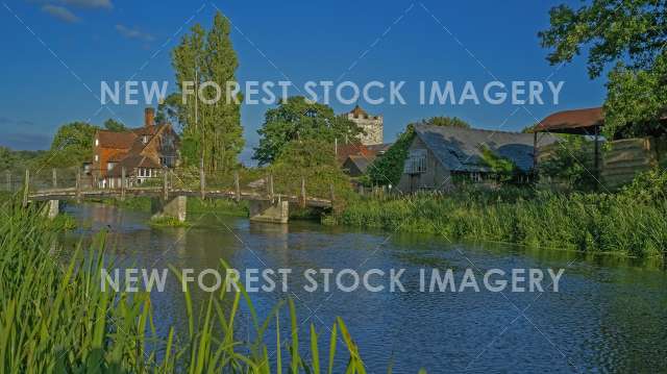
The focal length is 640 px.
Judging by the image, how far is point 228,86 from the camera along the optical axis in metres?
46.3

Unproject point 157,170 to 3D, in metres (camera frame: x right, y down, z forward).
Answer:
(-18.03, -1.71, 65.50)

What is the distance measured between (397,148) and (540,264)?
26.8 m

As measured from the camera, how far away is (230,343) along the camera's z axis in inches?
133

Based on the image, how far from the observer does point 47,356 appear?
11.6 ft

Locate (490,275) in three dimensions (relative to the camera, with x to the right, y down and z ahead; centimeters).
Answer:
(332, 188, 1352)

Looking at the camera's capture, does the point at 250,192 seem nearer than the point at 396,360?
No

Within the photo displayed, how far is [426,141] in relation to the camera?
3922 centimetres

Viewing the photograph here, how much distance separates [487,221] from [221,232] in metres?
10.1

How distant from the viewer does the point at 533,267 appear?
1462 centimetres

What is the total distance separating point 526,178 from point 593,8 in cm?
2136

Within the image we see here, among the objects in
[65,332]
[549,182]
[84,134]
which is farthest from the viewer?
[84,134]

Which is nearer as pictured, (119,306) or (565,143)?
(119,306)

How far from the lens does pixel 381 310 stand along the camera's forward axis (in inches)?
387

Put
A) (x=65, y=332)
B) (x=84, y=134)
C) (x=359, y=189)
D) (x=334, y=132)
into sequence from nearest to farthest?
1. (x=65, y=332)
2. (x=359, y=189)
3. (x=334, y=132)
4. (x=84, y=134)

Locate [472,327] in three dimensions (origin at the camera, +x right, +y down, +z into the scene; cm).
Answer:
(193, 195, 885)

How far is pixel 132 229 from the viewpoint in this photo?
26453mm

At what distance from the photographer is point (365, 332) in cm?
840

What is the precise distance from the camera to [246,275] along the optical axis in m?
13.0

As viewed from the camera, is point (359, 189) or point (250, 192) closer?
point (250, 192)

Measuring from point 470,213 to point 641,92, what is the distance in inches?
354

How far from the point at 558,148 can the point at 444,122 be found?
47907 mm

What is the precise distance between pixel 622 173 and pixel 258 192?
694 inches
